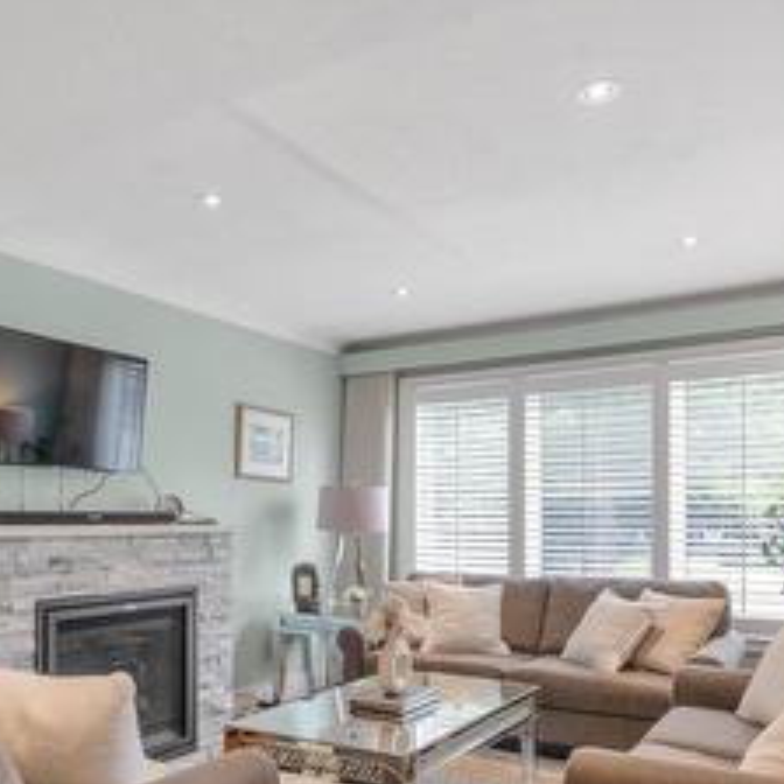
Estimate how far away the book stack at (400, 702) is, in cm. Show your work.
Edge pixels: (347, 700), (439, 703)
Physical size ≈ 35.7 cm
Size in pixels = √((439 − 347)² + (703 − 700)²) = 92 px
Focal length ≈ 810 px
Distance = focal length × physical size / size in pixels = 810 × 35.7 / 92 = 314.3 cm
